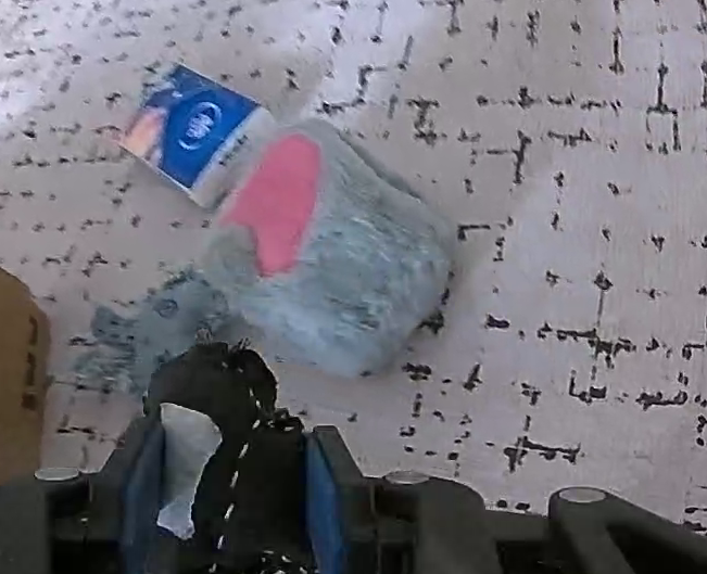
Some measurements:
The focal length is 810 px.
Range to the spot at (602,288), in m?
Roughly 0.288 m from the viewpoint.

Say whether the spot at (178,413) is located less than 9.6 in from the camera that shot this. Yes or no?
yes

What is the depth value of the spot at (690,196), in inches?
About 11.6 in.

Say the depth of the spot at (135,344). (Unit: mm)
It's about 328 mm away.

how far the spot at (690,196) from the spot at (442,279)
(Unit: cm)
My estimate is 10.7 cm.

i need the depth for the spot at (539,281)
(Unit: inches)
11.6 in.

